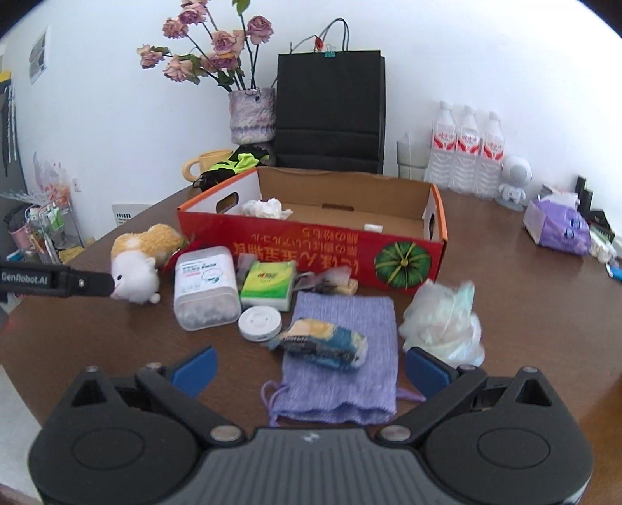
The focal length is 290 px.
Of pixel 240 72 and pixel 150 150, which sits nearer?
pixel 240 72

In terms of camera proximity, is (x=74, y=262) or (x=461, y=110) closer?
(x=74, y=262)

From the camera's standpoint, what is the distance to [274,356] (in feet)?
0.791

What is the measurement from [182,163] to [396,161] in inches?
28.56

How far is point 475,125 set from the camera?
0.531 m

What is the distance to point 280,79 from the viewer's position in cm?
56.0

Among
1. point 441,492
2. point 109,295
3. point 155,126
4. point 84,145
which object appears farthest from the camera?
point 84,145

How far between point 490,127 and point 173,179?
3.424ft

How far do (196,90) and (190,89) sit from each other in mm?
27

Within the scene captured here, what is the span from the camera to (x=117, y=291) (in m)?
0.265

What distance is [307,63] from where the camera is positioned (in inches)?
20.71

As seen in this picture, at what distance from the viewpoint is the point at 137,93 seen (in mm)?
785

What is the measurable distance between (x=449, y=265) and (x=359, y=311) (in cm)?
16.9

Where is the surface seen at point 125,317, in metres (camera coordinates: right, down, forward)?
(-0.213, 0.042, 0.279)

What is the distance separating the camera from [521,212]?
1.815ft

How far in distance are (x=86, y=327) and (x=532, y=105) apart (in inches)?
38.32

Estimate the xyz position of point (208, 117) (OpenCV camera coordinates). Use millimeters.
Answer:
(-331, -523, 777)

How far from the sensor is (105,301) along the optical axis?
0.991 ft

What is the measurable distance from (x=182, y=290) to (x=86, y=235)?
1.756 meters

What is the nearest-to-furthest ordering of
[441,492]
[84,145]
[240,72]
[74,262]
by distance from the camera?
[441,492] < [74,262] < [240,72] < [84,145]

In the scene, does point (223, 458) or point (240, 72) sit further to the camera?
point (240, 72)

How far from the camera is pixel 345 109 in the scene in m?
0.555

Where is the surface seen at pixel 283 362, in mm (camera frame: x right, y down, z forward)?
(-23, 66, 228)
